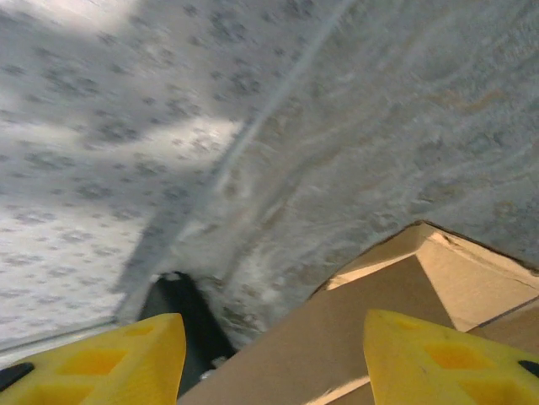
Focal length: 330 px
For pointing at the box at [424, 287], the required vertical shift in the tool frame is down.
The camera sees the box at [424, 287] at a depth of 0.154 m.
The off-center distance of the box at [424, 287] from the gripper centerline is 0.071 m right.
